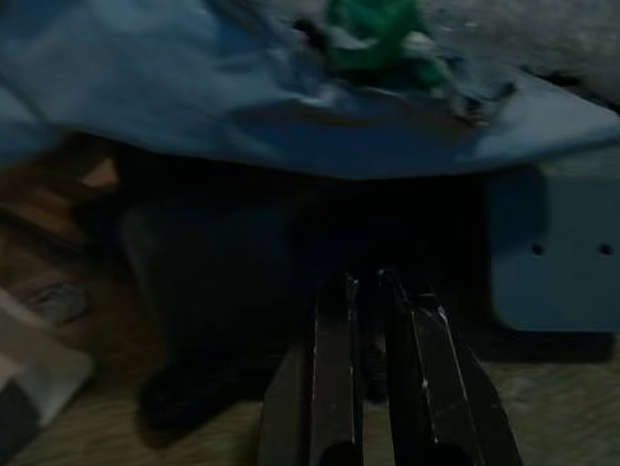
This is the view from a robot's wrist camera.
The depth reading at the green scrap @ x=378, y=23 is 10.2 centimetres.
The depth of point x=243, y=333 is 17.4 centimetres.
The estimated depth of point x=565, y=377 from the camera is 15.8 centimetres.
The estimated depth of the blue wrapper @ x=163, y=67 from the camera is 9.8 centimetres.
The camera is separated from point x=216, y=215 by 15.8 centimetres.
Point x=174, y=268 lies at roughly 15.9 centimetres from the camera.
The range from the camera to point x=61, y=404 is 17.3 centimetres.
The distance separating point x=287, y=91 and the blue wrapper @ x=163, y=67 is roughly 2.3 centimetres.
